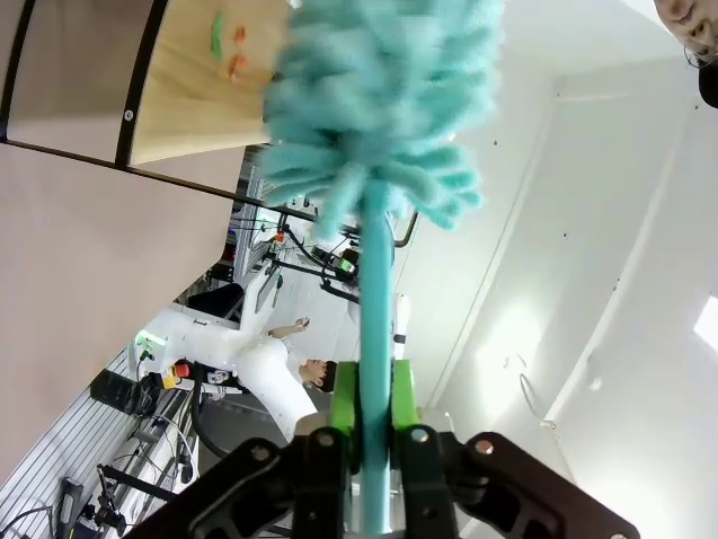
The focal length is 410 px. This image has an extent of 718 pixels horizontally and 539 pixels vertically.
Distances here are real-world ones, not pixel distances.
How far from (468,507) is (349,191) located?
98 millimetres

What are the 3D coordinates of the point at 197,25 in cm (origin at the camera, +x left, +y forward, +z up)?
(12.6, 26.4, 19.2)

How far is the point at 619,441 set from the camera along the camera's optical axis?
1605 millimetres

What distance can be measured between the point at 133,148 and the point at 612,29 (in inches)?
99.46

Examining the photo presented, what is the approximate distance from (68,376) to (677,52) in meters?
2.69

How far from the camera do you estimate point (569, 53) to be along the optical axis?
242.5 centimetres

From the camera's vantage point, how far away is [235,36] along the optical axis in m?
0.34

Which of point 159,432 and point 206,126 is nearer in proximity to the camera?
point 206,126

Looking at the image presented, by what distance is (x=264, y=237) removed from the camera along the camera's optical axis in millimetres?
2100

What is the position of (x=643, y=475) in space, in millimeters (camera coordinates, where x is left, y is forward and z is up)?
(-1285, 1362, -923)

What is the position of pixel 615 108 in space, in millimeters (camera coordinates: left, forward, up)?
(-1735, 2239, 1093)

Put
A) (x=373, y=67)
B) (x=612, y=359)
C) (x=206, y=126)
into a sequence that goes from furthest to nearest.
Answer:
1. (x=612, y=359)
2. (x=206, y=126)
3. (x=373, y=67)

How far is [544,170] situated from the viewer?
127.21 inches

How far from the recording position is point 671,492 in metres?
1.16

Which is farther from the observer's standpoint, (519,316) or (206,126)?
(519,316)

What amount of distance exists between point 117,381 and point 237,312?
4.995ft

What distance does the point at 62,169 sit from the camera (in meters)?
0.36

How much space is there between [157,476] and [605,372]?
212.3cm

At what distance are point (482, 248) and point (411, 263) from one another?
0.71 m

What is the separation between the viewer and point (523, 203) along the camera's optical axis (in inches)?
140.66

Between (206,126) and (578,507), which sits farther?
(206,126)

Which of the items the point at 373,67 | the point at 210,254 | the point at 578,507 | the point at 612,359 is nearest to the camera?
the point at 578,507

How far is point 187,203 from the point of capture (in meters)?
0.76
